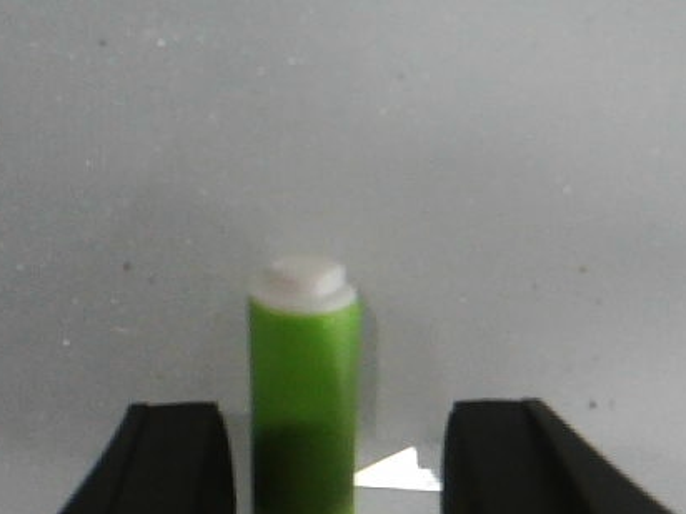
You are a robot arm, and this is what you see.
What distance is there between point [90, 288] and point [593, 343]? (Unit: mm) Best guess: 79 millimetres.
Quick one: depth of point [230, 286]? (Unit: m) Maybe 0.125 metres.
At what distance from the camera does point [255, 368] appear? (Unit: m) About 0.117 metres.
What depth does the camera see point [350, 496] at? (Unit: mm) About 124 millimetres from the camera.
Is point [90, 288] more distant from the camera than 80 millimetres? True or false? True.
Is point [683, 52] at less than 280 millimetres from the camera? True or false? True.
